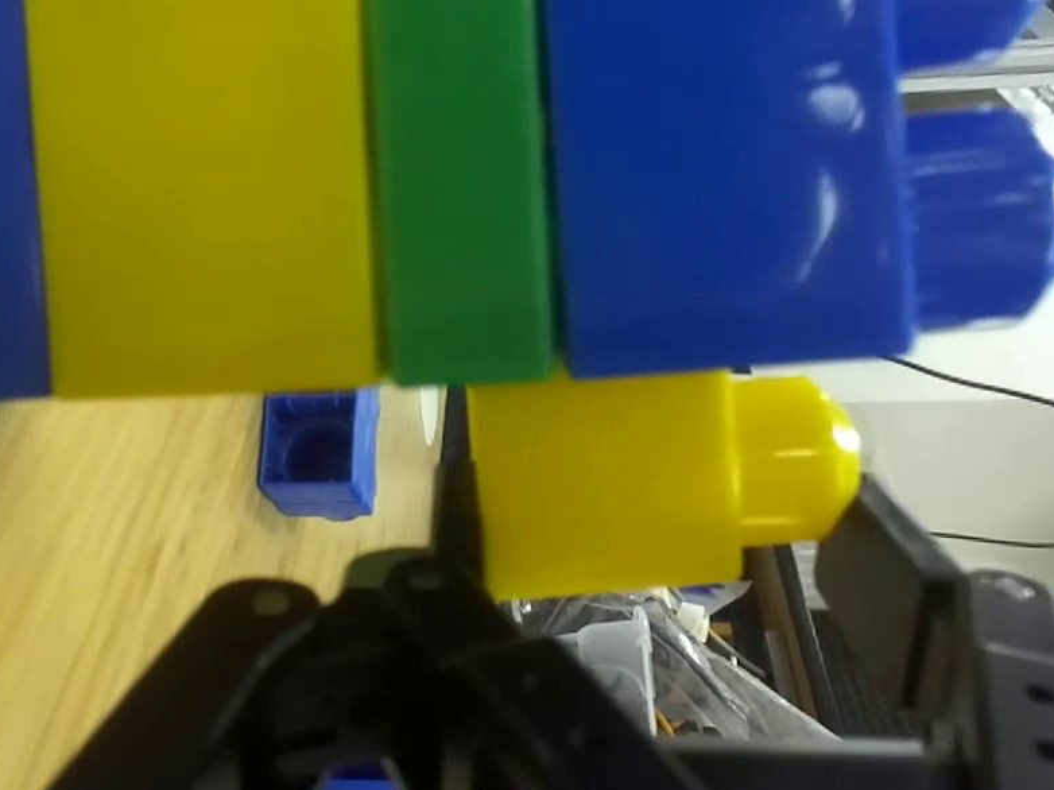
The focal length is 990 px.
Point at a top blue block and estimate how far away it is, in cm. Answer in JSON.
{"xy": [736, 262], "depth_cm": 11.0}
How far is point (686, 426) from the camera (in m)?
0.141
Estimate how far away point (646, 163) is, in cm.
11.0
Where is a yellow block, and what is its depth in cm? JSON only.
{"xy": [192, 6], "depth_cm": 11.2}
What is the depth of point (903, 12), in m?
0.111
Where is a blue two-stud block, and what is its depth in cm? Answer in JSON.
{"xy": [317, 423], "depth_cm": 33.3}
